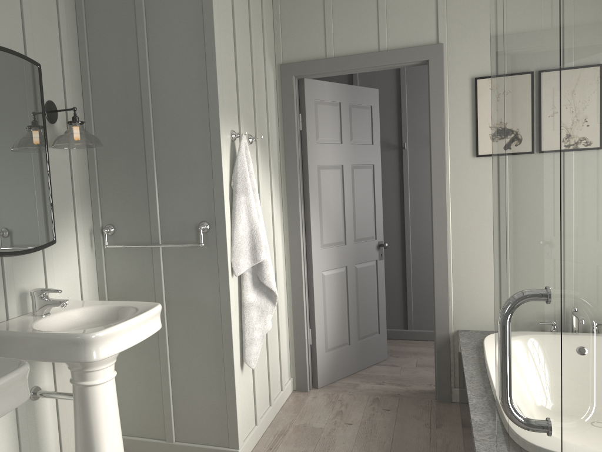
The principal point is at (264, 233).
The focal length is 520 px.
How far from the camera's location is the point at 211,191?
2537 mm

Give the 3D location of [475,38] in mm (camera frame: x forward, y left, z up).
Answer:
(3031, -1234, 1140)

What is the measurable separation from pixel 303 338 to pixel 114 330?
70.1 inches

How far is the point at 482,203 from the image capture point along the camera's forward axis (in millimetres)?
3106

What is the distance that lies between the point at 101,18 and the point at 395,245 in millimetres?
3012

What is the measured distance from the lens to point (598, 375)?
550 mm

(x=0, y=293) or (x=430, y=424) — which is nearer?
(x=0, y=293)

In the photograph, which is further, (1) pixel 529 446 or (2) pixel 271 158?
(2) pixel 271 158

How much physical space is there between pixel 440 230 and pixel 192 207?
156 centimetres

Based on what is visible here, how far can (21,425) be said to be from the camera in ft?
7.34

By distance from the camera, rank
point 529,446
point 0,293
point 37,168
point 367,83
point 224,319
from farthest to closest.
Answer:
1. point 367,83
2. point 224,319
3. point 37,168
4. point 0,293
5. point 529,446

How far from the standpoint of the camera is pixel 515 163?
42.6 inches

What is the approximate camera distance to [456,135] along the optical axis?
3.12 metres

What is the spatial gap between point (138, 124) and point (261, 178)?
0.78 m

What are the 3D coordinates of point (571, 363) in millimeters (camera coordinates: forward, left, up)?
(661, -390, -164)

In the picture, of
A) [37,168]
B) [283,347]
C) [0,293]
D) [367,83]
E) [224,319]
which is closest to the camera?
[0,293]

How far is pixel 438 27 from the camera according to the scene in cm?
308

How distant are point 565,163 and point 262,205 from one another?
2410mm

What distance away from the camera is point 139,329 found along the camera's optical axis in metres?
2.14

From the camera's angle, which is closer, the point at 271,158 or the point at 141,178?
the point at 141,178

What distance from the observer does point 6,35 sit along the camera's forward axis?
7.31 ft

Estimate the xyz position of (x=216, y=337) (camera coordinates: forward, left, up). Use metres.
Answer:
(2.61, 0.24, -0.52)

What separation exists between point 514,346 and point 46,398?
6.76 feet
